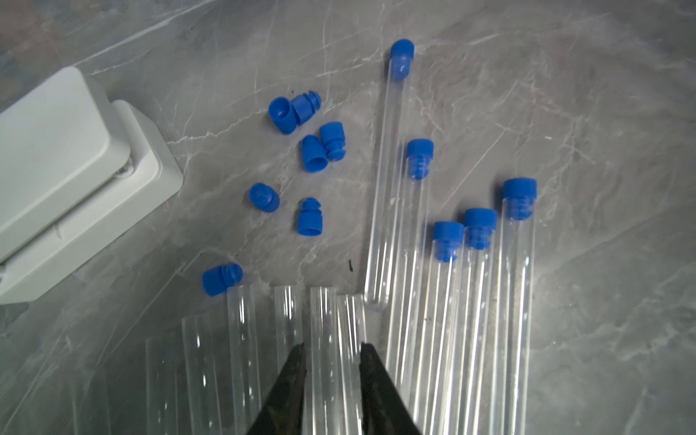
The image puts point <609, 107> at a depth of 0.148 metres.
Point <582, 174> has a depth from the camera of 0.144 metres.
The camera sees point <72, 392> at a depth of 0.158 metres.
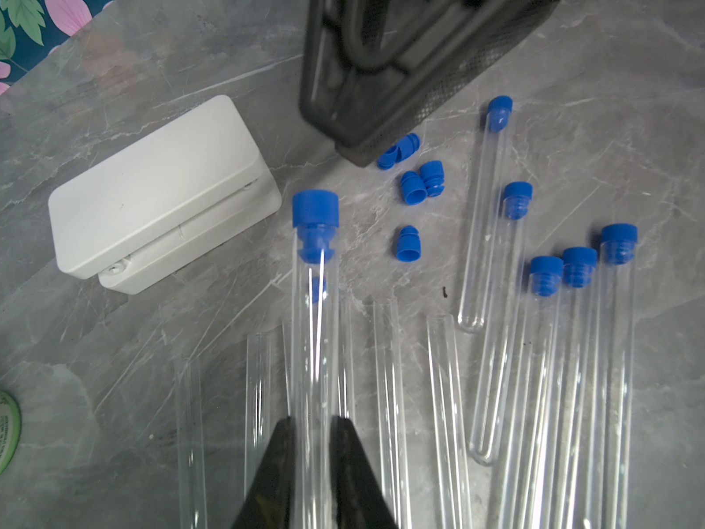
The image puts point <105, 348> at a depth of 0.200 metres.
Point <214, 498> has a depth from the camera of 0.169 metres.
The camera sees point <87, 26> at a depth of 0.319 metres.
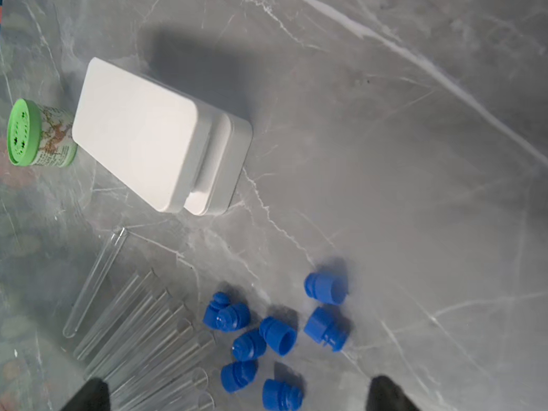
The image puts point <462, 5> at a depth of 0.173 metres.
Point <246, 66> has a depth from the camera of 0.242 metres.
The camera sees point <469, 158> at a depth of 0.170 metres.
